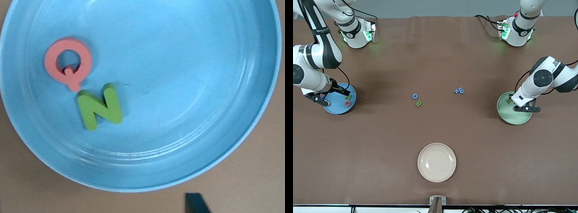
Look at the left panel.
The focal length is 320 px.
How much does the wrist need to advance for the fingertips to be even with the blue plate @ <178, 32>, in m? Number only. 0.08
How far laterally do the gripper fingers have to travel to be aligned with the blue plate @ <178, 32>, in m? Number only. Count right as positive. +0.06
